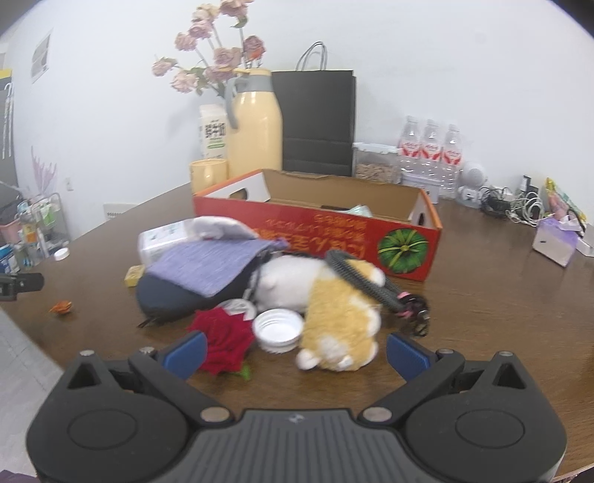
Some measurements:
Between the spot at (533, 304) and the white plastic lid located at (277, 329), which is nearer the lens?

white plastic lid located at (277, 329)

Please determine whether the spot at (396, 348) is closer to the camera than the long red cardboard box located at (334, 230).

Yes.

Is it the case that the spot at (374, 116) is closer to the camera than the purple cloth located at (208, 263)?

No.

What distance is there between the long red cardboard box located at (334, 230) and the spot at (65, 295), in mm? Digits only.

363

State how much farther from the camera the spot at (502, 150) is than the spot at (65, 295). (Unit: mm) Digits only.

350

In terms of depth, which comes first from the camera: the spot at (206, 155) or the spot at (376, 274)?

spot at (376, 274)

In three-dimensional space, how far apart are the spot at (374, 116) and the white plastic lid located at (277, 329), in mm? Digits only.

737

